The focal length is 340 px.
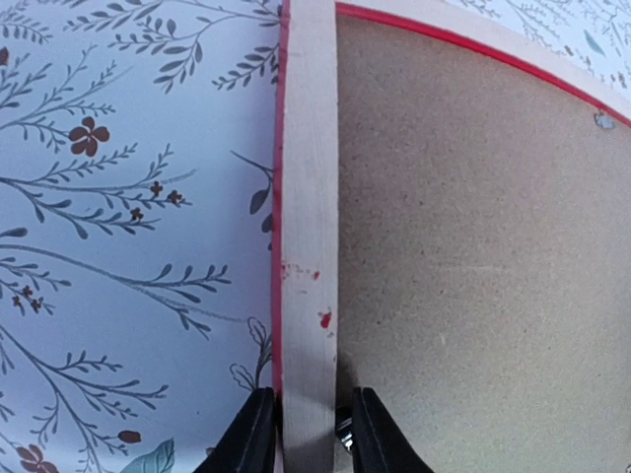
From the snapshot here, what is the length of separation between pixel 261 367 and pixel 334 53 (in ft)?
0.36

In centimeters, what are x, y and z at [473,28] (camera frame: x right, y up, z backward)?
(7.4, 9.4, -12.3)

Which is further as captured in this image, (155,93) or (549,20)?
(549,20)

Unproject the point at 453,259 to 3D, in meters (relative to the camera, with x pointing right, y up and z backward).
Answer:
(0.052, -0.010, -0.116)

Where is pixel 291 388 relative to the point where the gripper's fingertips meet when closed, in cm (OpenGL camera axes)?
(-0.7, 0.3, -0.4)

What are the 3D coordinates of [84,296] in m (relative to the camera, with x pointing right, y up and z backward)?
(-0.073, -0.021, -0.089)

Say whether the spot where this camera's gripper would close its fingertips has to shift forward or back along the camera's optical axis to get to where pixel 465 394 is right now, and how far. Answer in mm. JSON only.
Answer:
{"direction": "forward", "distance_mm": 22}

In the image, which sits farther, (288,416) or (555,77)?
(555,77)

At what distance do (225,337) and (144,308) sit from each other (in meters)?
0.03

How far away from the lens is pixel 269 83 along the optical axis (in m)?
0.11

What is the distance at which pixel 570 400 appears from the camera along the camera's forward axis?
0.435ft

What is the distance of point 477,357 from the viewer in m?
0.12

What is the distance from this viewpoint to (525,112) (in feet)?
0.43

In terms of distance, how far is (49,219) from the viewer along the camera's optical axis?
8.8cm

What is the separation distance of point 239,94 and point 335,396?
107 mm

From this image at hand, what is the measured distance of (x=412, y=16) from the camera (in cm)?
11.5

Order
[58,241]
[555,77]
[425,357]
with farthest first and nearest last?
1. [555,77]
2. [425,357]
3. [58,241]

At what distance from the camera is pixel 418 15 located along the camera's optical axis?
0.12 meters

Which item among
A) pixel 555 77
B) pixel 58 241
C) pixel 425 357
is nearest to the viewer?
pixel 58 241

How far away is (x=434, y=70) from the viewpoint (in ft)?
0.40

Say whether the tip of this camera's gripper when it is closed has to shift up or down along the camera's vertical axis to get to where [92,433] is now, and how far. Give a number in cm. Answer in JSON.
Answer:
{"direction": "down", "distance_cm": 1.9}

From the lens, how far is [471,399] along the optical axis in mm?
116

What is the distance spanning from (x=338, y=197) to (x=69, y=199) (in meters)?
0.09

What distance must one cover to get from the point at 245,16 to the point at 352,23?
1.62 inches

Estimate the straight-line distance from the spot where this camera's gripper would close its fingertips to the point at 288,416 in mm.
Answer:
12

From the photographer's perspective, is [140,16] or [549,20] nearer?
[140,16]

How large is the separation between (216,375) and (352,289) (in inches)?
2.07
